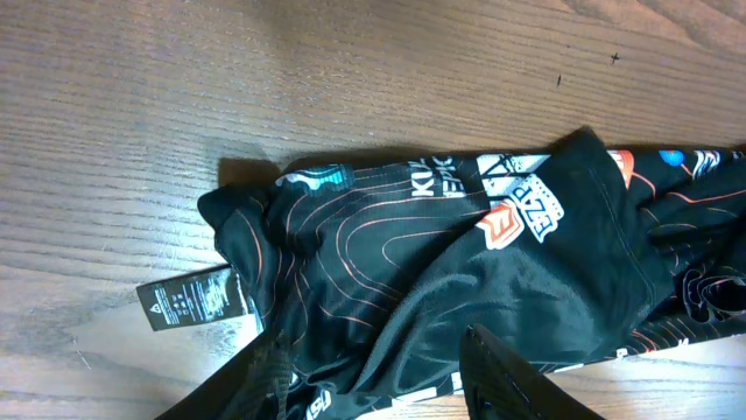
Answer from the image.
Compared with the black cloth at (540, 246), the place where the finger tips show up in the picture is lower.
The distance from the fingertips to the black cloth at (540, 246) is 15.9 cm.
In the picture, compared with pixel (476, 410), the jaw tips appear higher.
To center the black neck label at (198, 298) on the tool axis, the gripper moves 10.1 cm to the left and 6.8 cm down.
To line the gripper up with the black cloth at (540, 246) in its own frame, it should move 9.7 cm to the right and 4.4 cm down.
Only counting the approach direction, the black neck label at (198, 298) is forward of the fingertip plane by 10.1 cm.
